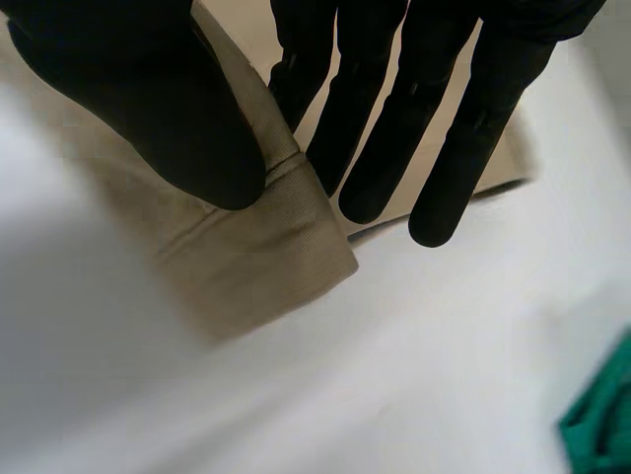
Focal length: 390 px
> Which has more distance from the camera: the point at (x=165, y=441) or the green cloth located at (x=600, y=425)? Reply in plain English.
Of the two, the green cloth located at (x=600, y=425) and the point at (x=165, y=441), the farther is the green cloth located at (x=600, y=425).
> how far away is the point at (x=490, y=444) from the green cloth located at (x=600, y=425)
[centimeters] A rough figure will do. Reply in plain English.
A string stretched from the green cloth located at (x=600, y=425) to the point at (x=490, y=444) would measure 11 cm.
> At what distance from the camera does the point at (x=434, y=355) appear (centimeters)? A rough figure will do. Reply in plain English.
Seen from the camera, the point at (x=434, y=355) lies at a depth of 25 cm.
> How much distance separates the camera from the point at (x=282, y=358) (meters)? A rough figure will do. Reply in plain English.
The z-distance from the camera to the point at (x=282, y=358) is 0.20 m.
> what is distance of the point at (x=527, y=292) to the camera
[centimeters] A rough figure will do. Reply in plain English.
The distance between the lens and the point at (x=527, y=292) is 33 cm.
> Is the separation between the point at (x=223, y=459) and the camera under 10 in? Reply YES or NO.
YES
